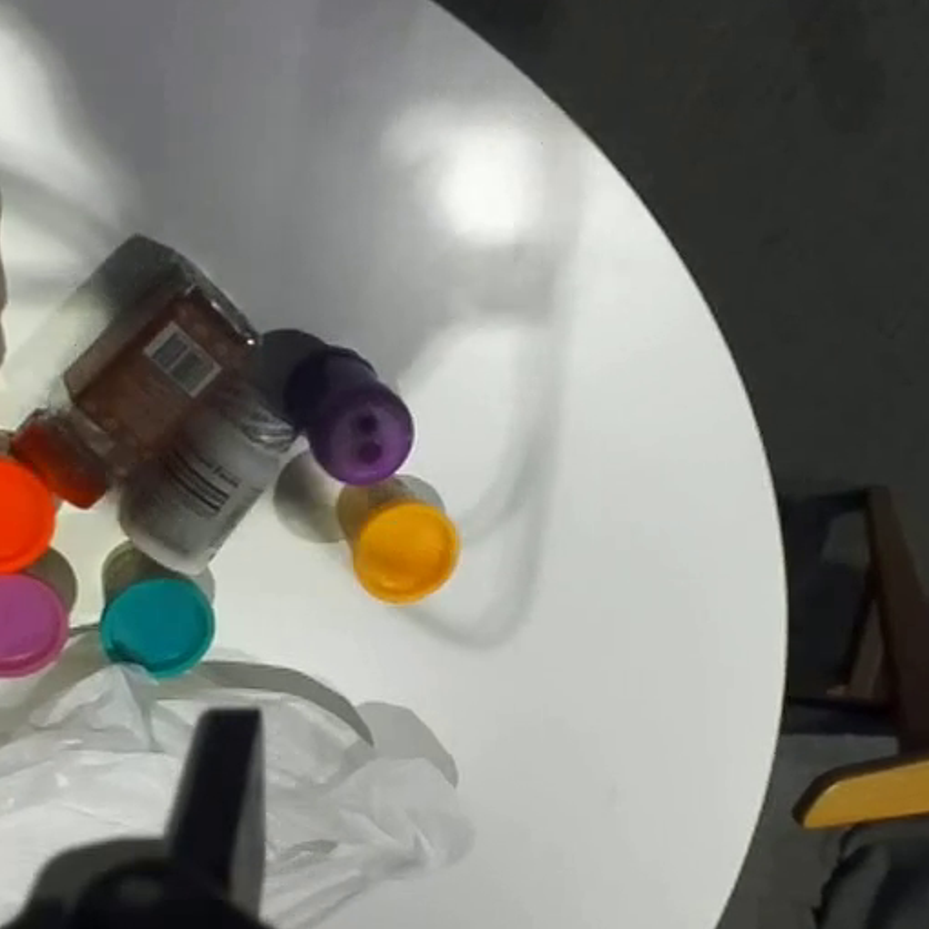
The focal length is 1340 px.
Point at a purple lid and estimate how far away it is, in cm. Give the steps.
Location: (8, 616)
Endpoints: (7, 576), (7, 676)
Apparent size = 676 - 576 = 100 px
Actual size: about 4.2 cm
Distance = focal length * actual size / apparent size = 1340 * 4.2 / 100 = 56.3 cm
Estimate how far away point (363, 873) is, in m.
0.764
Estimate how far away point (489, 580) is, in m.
0.696
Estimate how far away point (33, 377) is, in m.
0.574
